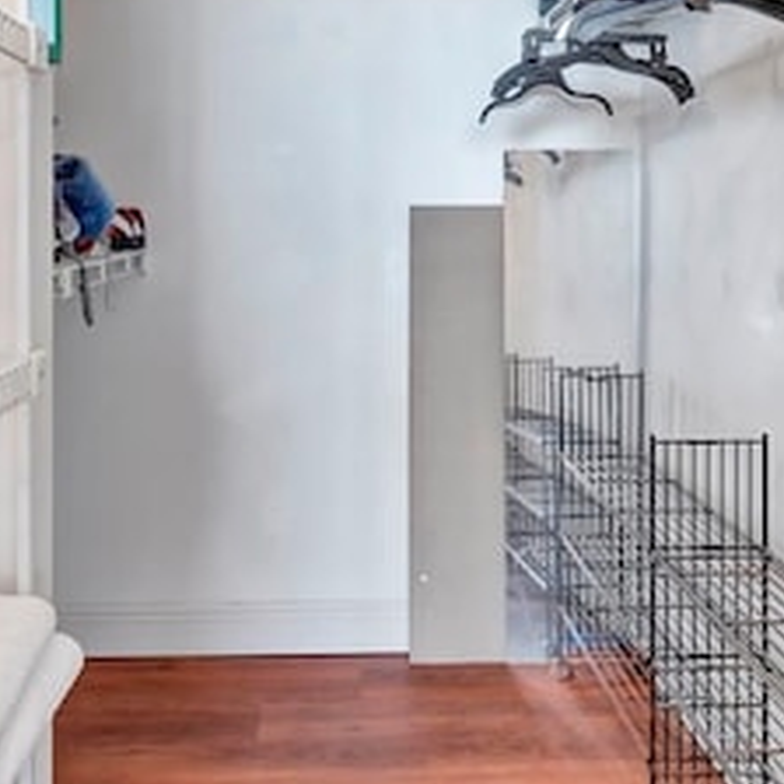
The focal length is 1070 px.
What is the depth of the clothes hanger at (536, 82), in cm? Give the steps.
Edge pixels: (479, 113), (613, 107)
True span ≈ 34.2 cm
Apparent span = √((613 − 479)² + (113 − 107)²) = 134 px
Distance = focal length × true span ÷ apparent span = 1070 × 34.2 ÷ 134 = 273.1 cm
